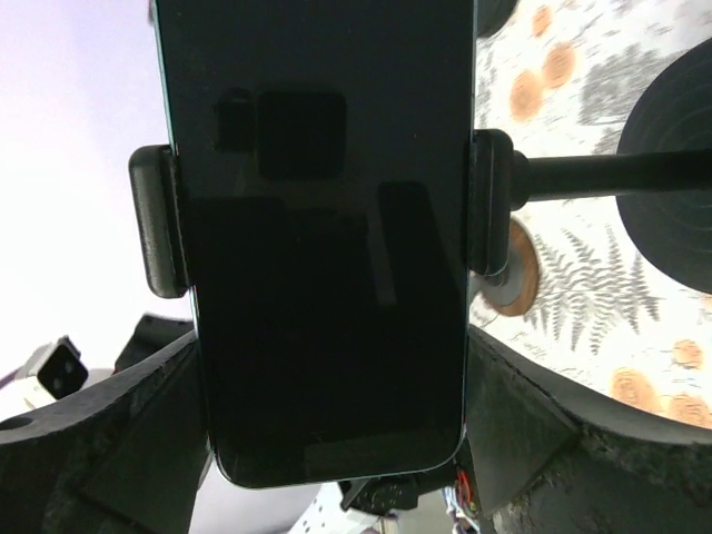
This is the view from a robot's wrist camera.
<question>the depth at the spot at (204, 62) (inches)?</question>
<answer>3.7 inches</answer>
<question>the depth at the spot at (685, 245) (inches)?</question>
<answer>9.2 inches</answer>
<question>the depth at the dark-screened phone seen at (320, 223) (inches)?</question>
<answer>4.2 inches</answer>
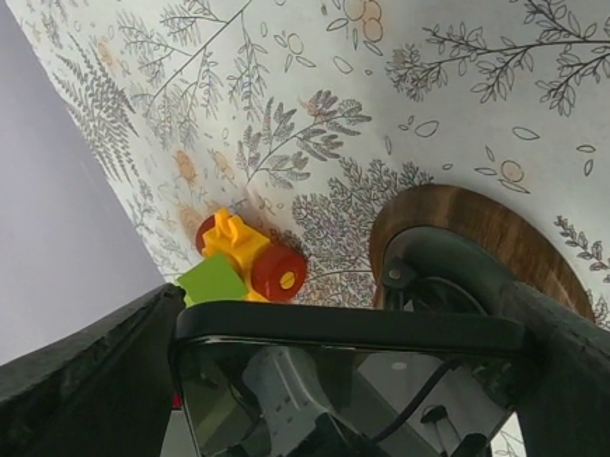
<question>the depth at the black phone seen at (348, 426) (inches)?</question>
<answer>4.9 inches</answer>
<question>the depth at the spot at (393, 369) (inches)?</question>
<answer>4.3 inches</answer>
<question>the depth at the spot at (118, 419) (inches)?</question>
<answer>4.3 inches</answer>
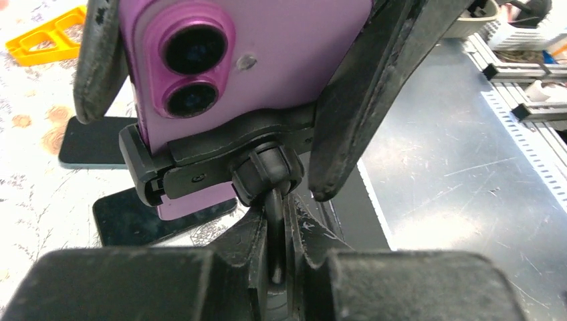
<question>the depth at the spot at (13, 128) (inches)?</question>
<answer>13.4 inches</answer>
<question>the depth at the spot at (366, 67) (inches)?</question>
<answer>3.4 inches</answer>
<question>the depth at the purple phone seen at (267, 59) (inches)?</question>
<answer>3.4 inches</answer>
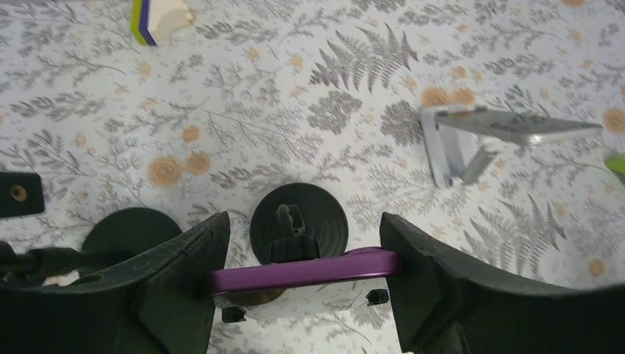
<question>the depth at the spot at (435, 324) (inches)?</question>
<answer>3.5 inches</answer>
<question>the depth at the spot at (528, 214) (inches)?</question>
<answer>15.9 inches</answer>
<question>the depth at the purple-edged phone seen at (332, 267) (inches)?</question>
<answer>4.0 inches</answer>
